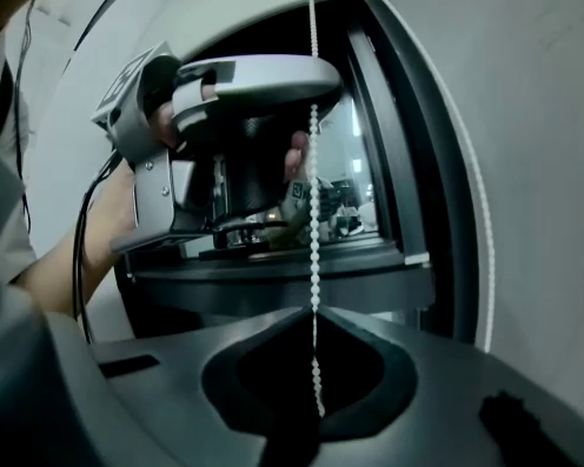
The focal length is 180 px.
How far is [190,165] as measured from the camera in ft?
0.377

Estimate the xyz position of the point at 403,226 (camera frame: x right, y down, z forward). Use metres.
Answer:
(0.144, -0.007, 0.203)

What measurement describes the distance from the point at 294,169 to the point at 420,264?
0.215m

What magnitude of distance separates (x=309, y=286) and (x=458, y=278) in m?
0.202

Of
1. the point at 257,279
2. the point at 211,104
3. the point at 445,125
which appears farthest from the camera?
the point at 257,279

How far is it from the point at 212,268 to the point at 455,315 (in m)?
0.391

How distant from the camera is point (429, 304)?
0.212 m

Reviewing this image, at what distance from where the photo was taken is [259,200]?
0.148 meters

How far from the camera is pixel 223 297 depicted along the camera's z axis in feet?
1.088

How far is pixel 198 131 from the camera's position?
116 millimetres

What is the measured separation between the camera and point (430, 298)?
0.210 meters

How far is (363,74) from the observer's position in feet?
0.642

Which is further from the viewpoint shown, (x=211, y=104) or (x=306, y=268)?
(x=306, y=268)

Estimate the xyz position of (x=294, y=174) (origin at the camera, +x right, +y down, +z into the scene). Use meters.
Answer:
(0.002, -0.049, 0.144)

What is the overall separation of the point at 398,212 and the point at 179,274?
0.432 meters

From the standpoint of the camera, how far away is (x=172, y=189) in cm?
11.5

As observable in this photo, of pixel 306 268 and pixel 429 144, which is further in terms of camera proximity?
pixel 306 268
